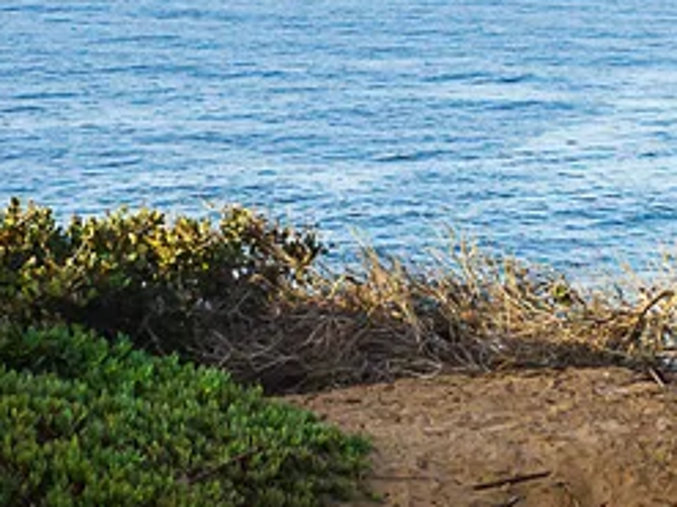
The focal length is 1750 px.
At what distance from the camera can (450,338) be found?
504 inches

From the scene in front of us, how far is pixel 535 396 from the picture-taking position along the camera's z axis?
11.3m

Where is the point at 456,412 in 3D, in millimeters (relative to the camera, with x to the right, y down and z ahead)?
(753, 1016, 11155)

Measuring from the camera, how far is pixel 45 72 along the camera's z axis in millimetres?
66420

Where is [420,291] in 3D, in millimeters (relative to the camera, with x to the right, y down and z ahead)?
(616, 287, 13075)

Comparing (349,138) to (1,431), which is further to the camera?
(349,138)

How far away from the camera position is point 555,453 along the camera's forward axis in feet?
33.0

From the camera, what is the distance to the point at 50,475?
9047 mm

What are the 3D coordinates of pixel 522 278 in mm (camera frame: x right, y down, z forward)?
(1404, 190, 13309)

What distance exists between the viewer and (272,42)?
76.6m

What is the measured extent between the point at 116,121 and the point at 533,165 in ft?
48.3

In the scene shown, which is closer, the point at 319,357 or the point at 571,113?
the point at 319,357

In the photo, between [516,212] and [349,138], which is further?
[349,138]

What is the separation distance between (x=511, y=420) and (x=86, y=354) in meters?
2.72

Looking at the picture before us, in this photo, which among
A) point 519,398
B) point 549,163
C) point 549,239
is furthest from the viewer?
point 549,163

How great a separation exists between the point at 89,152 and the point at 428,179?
10.6m

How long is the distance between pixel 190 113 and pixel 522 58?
17443 mm

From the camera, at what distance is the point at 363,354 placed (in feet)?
41.7

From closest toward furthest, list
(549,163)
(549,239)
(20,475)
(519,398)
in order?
(20,475), (519,398), (549,239), (549,163)

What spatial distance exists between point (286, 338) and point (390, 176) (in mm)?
36937

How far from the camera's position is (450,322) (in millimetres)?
12787

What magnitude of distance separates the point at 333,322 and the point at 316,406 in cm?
152

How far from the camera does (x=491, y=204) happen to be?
1803 inches
